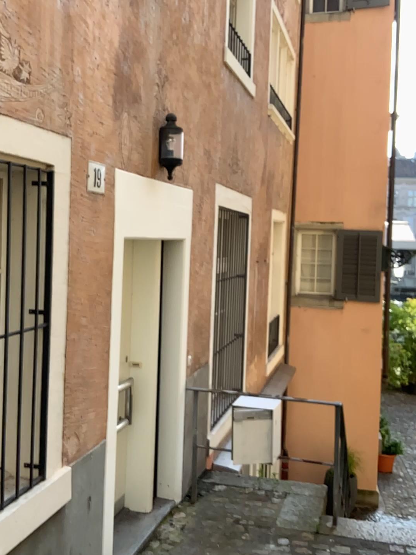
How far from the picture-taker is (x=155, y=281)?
4.67 m

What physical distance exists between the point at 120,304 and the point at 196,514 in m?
1.71

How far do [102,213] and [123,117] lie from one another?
1.98ft

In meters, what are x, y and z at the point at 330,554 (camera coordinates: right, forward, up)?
(0.80, 4.18, -1.81)

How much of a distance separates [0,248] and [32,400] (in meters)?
0.70

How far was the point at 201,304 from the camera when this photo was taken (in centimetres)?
500

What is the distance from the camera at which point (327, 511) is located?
483cm

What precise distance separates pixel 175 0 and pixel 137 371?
263 centimetres

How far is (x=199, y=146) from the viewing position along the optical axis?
4.83 m

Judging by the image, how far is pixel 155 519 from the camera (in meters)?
4.57

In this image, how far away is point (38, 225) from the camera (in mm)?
2842

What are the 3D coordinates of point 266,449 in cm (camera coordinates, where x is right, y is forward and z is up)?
(41, 453, -123)

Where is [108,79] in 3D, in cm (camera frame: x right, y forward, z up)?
(-53, 330, 105)

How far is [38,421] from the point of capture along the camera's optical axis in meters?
2.89

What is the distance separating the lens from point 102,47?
10.6 ft

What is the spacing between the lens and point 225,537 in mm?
4368

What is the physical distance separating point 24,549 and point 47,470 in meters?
0.33
